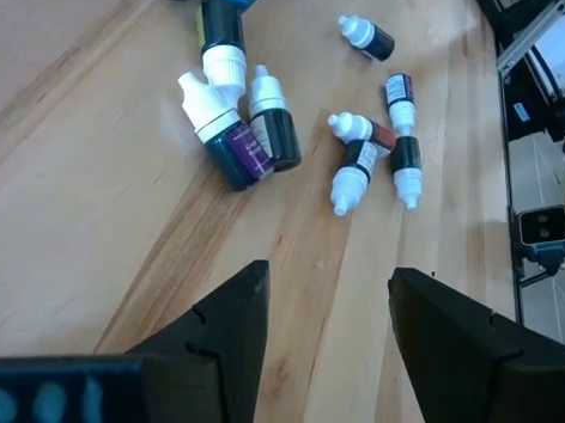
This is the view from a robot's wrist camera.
Give three numbers, x, y, z, in cm: the position of the small dark food coloring bottle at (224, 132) relative to the camera, with axes x right, y down, z forward.
(-2.2, -2.4, 11.7)

